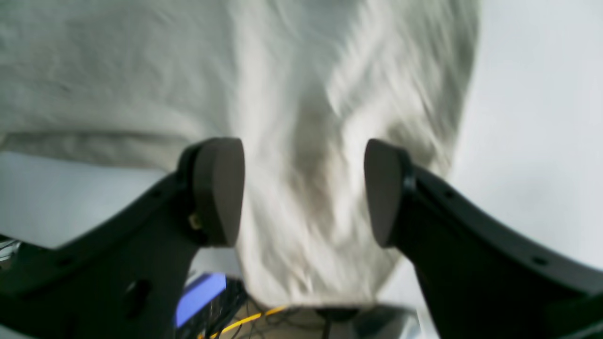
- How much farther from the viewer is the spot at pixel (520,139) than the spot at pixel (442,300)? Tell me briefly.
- Around 10.8 cm deeper.
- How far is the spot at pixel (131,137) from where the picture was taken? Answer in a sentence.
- I'd say 23.6 cm.
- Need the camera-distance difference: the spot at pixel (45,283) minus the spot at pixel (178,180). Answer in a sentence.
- My estimate is -3.7 cm.
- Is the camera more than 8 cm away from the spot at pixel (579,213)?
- Yes.
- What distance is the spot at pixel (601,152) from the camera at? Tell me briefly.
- Maybe 17.0 cm.
